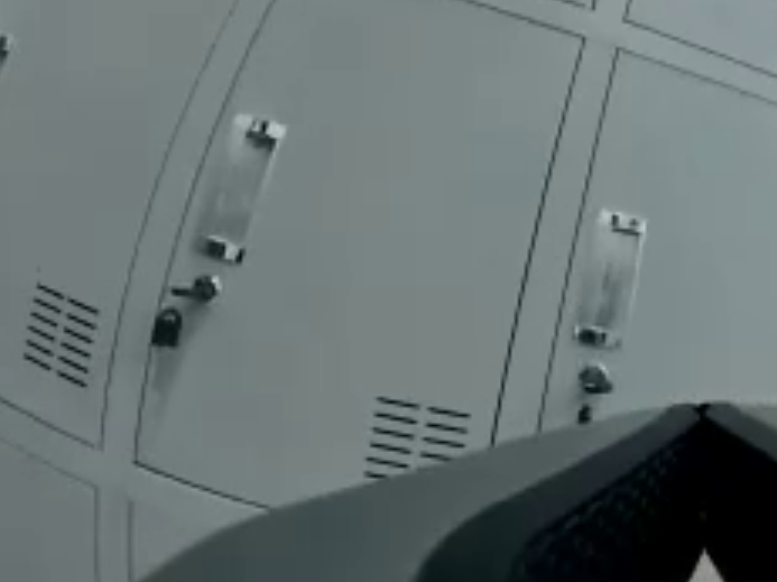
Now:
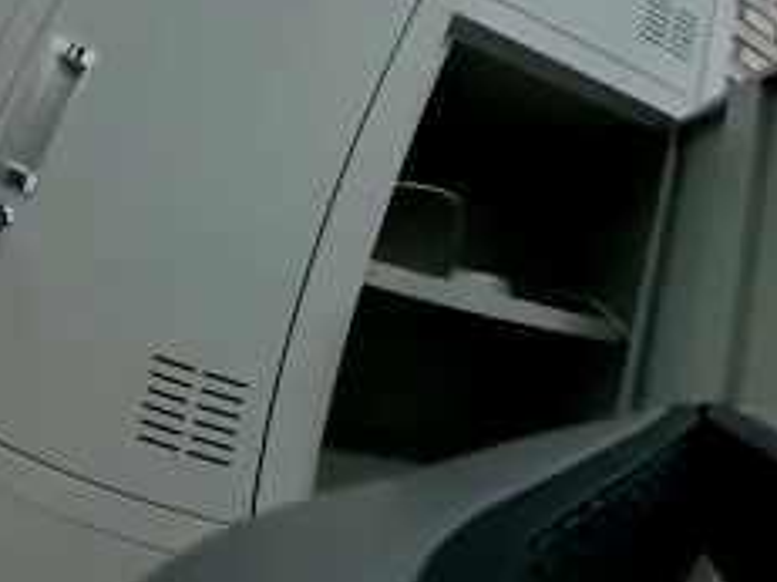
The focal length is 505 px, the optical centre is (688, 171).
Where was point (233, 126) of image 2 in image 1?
[432, 180]
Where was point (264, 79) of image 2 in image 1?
[453, 133]
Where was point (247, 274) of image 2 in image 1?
[462, 314]
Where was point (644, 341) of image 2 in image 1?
out of view
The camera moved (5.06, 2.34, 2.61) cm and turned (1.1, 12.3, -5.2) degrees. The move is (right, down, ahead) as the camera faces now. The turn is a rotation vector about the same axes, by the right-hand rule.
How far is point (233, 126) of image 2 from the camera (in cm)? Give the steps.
In image 1: (432, 180)
Lens distortion: too large to triangulate
Depth ~ 28.1 cm
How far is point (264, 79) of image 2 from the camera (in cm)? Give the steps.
In image 1: (453, 133)
Lens distortion: too large to triangulate
Depth ~ 29.8 cm
